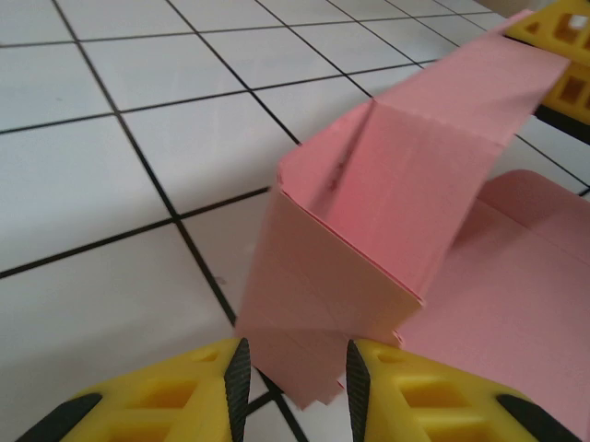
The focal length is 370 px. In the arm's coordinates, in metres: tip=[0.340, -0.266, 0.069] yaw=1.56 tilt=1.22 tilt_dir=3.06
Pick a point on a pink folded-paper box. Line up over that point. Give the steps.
Pink folded-paper box: pixel (373, 200)
Where the gripper would land: (264, 420)
Gap right in the image ≈ 0.018 m
Gap up in the image ≈ 0.039 m
Image right, in the arm's axes = (cos(yaw), sin(yaw)) = (cos(1.56), sin(1.56)) = (0.011, 1.000)
Image up, in the arm's axes = (-sin(yaw), cos(yaw)) = (-1.000, 0.011)
Move = gap right × image right + gap up × image up = 0.018 × (0.011, 1.000) + 0.039 × (-1.000, 0.011) = (-0.039, 0.018) m
New position = tip + move = (0.340, -0.266) + (-0.039, 0.018) = (0.301, -0.248) m
Length of the move = √((-0.039)² + 0.018²) = 0.043 m
Lined up already (within 0.02 m)? 0.043 ≥ 0.02, so no
